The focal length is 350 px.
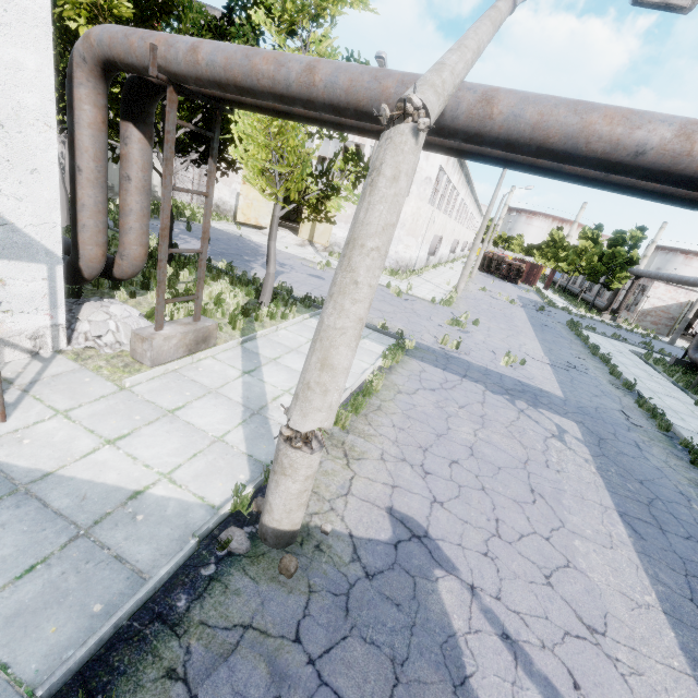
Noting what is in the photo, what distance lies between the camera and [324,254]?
86.8ft

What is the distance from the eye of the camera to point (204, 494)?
448cm

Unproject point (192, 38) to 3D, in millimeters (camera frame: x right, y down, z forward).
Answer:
(-2205, -4372, 4918)

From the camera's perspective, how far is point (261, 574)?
376 centimetres

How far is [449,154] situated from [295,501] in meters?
5.07

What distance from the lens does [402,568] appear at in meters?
4.25

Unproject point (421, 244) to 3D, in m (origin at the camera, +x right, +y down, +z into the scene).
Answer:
(6.02, -8.64, 28.95)

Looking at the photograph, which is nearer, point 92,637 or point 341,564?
point 92,637

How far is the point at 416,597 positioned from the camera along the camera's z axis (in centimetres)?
397

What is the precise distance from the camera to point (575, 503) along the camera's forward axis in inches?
249

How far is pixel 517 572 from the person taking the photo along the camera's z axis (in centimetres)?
464

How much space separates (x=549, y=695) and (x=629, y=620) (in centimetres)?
189

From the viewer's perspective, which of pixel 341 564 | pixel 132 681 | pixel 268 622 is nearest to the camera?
pixel 132 681

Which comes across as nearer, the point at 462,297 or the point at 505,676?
the point at 505,676

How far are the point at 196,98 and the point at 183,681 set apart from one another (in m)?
8.13

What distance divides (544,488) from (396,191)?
20.3ft

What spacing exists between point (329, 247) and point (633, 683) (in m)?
27.3

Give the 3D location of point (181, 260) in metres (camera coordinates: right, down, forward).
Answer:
(-6.64, -3.52, 13.84)

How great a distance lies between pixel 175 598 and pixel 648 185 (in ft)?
22.7

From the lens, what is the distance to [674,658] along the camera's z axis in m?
4.11

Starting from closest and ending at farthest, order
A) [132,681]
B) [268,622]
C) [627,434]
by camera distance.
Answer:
[132,681]
[268,622]
[627,434]

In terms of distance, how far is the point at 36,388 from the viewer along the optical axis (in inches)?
214

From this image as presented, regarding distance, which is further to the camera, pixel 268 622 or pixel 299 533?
pixel 299 533
